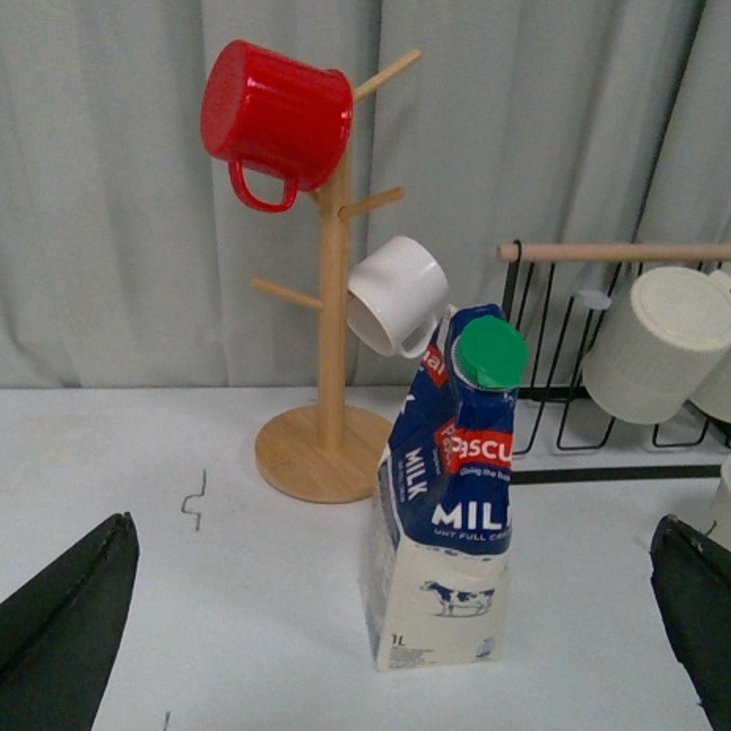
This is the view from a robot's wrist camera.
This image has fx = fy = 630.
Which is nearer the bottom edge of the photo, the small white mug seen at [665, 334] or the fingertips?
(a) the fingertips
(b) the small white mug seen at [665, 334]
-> (a)
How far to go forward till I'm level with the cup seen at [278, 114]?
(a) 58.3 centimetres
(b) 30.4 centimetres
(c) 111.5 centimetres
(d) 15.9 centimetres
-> (b)
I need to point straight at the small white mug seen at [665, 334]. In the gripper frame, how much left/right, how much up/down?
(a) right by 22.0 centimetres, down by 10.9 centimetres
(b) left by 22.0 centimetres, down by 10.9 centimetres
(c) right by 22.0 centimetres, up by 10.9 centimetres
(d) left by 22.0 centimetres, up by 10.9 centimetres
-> (a)
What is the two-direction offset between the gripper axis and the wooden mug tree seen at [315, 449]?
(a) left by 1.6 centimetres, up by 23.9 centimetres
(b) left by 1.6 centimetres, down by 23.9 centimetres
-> (b)
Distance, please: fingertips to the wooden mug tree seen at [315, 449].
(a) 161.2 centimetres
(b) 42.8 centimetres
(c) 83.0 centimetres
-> (b)
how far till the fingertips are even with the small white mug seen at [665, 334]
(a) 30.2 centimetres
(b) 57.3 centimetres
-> (a)
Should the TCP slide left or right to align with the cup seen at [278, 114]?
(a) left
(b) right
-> (a)
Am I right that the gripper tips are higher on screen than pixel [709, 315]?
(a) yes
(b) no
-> (b)
